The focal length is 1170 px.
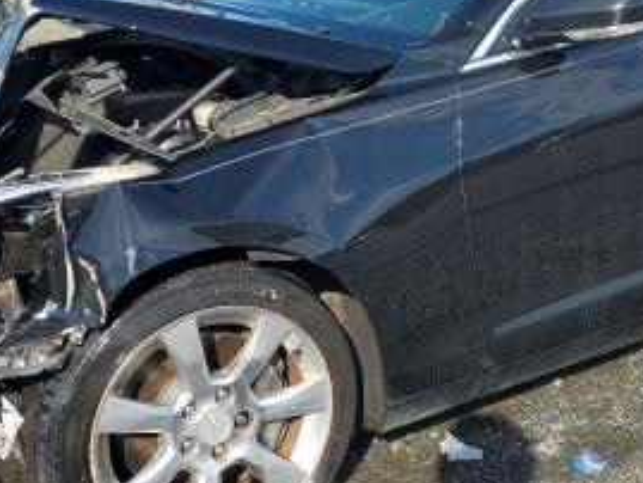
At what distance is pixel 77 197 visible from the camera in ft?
9.60

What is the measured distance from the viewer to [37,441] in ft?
9.62

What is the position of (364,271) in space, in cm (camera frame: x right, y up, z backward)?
(11, -8, -309)

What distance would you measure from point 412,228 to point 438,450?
0.85m

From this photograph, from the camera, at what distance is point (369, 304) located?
3.13 meters

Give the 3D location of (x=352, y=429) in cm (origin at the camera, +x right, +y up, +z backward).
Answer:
(9, -51, -323)

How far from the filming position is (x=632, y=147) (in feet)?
11.0

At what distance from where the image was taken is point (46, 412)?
2.91 metres

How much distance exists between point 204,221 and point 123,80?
71 cm

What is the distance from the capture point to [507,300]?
130 inches

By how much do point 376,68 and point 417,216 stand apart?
1.34 feet

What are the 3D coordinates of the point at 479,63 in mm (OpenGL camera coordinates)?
(430, 488, -3159)

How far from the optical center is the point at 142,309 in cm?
292

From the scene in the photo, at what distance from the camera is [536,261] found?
10.8 feet

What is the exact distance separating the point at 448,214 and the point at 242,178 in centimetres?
57

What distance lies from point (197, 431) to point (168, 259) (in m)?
0.46

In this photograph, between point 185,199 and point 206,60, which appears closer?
point 185,199

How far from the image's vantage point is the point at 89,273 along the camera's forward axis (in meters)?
2.86

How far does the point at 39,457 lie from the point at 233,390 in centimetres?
48
